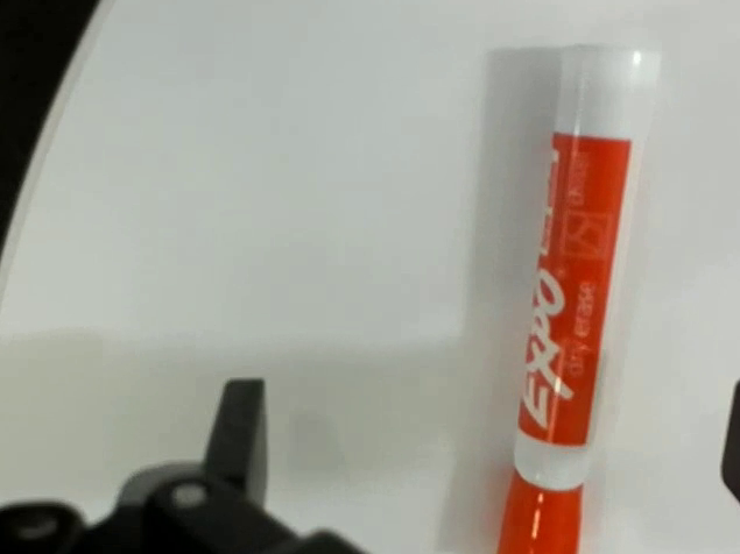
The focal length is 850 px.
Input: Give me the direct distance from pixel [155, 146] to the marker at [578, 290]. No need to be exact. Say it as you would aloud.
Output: nine centimetres
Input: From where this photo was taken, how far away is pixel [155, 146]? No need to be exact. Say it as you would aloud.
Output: eighteen centimetres
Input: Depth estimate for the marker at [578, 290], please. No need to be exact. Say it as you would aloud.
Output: eighteen centimetres
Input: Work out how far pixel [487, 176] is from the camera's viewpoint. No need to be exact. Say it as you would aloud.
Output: nineteen centimetres
